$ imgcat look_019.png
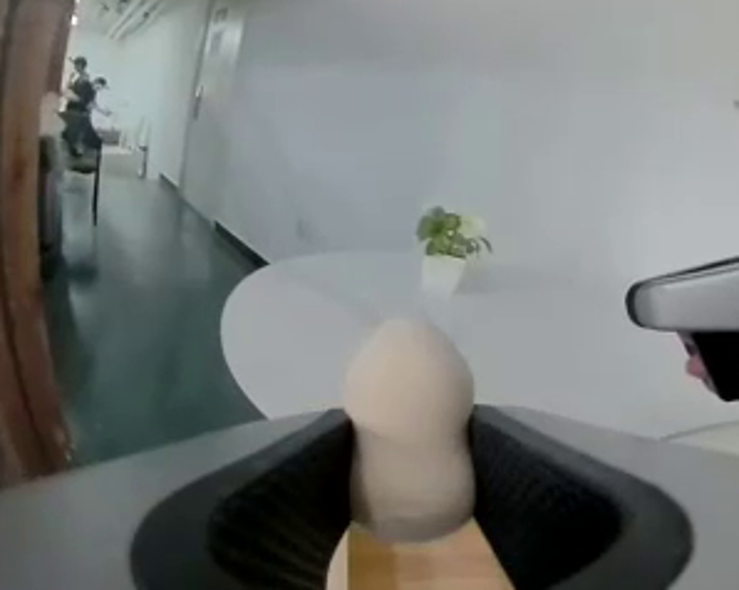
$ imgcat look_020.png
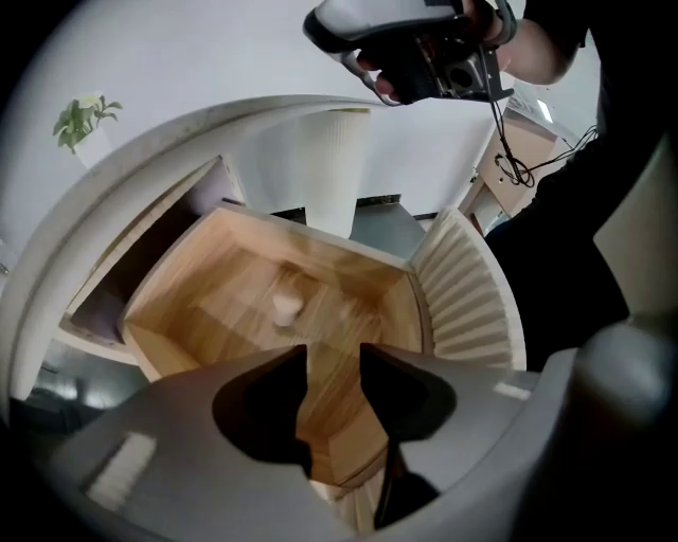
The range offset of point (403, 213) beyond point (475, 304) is 1298 mm.
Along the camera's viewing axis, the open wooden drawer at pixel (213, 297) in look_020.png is 218 mm out.
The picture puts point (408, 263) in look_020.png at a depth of 168 mm.
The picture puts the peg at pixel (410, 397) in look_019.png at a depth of 114 mm.
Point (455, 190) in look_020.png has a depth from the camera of 1369 mm.
